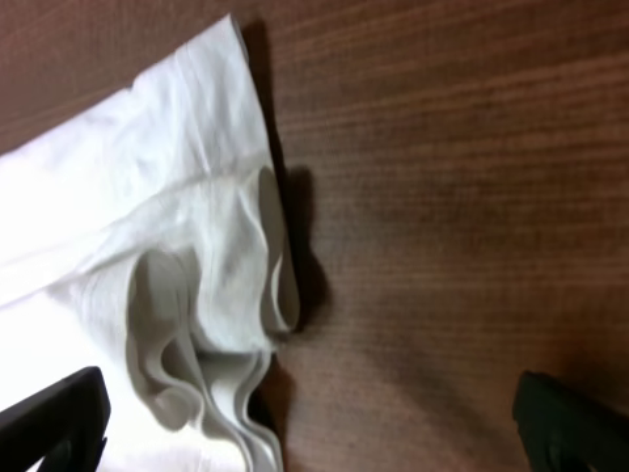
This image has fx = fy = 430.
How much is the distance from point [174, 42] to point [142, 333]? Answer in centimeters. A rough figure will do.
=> 11
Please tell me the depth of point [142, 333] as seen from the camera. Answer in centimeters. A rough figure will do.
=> 14
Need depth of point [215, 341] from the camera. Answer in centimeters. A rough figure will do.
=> 14
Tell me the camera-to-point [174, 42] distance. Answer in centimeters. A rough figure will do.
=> 16
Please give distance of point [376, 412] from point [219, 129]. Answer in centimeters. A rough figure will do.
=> 11
